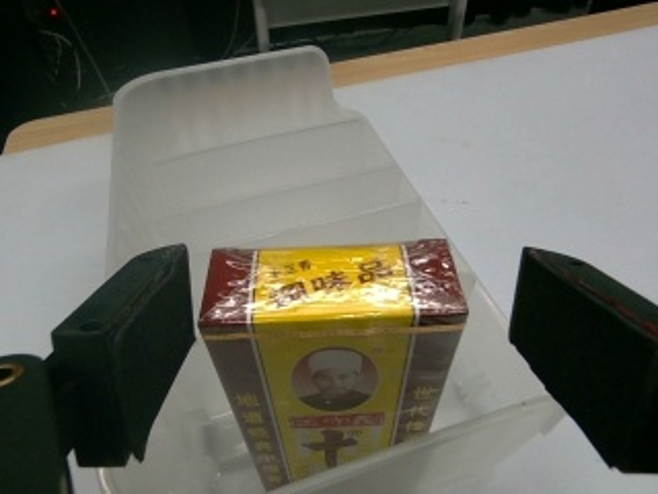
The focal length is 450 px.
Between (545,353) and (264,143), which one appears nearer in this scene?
(545,353)

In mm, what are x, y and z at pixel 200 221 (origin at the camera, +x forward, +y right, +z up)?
(222, -65, 13)

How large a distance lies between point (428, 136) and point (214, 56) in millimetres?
1493

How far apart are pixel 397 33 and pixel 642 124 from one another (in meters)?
1.654

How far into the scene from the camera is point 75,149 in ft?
1.194

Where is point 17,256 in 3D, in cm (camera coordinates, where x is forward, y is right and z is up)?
(28.1, -20.4, -0.6)

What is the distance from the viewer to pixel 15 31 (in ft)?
3.771

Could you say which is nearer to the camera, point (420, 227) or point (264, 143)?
point (420, 227)

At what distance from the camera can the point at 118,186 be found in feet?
0.612

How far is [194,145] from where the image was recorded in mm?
282

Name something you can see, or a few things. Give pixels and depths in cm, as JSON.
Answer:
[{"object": "yellow box", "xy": [334, 357], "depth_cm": 10.6}]

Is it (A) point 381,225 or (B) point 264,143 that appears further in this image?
(B) point 264,143

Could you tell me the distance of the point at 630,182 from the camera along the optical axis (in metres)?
0.319

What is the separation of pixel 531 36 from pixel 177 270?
554mm

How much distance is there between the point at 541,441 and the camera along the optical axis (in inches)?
7.98

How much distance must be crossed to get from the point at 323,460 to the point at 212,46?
169.5 centimetres

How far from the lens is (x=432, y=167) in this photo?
33.3cm

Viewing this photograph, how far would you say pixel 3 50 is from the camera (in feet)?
3.579
